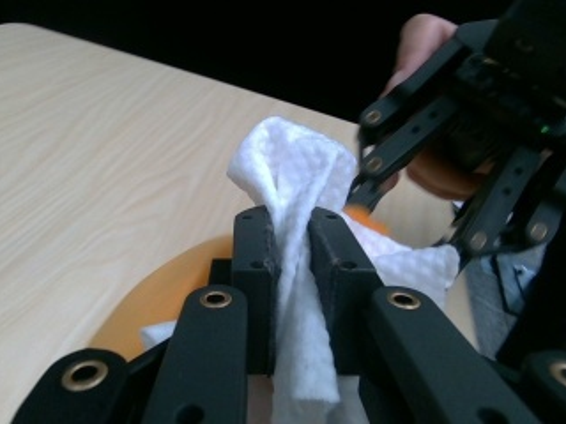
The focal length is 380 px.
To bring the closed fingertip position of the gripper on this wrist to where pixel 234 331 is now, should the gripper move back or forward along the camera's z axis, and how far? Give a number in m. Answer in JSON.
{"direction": "back", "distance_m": 0.053}

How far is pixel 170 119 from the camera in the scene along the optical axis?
389 mm

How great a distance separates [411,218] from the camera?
0.351 m

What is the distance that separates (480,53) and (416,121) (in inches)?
1.54

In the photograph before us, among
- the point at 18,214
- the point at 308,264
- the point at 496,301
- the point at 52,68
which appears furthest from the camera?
the point at 496,301

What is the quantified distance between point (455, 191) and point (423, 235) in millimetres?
130

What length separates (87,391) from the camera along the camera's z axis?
0.165 ft

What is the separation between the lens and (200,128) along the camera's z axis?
1.275ft

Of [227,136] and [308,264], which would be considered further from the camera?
[227,136]

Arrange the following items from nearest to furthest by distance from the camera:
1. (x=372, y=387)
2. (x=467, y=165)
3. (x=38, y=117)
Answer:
(x=372, y=387), (x=467, y=165), (x=38, y=117)

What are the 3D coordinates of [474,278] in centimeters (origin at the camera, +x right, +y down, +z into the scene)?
(65.5, 22.8, 137.5)

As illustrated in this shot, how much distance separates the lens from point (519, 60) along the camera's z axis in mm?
161

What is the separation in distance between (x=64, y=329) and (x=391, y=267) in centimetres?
17.7

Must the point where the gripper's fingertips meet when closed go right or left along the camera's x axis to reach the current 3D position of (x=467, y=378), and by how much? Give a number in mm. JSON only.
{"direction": "right", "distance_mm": 23}

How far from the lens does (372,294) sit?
0.236ft

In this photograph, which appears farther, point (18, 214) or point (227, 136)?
point (227, 136)

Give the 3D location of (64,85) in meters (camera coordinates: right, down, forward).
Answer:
(-0.236, -0.137, 0.392)

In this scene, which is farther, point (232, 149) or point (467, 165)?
point (232, 149)

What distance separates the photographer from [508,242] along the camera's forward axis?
15.5 cm

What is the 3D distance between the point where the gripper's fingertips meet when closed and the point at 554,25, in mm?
122

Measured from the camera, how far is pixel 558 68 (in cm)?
15.3

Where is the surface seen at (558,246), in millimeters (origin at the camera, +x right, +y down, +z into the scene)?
(229, 29, 340)

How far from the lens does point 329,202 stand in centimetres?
11.5

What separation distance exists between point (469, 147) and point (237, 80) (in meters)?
0.463

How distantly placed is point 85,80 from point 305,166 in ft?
1.307

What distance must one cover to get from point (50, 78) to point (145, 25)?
0.229 m

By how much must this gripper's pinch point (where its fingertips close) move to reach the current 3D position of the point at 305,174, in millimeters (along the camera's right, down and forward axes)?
(6, -18, 2)
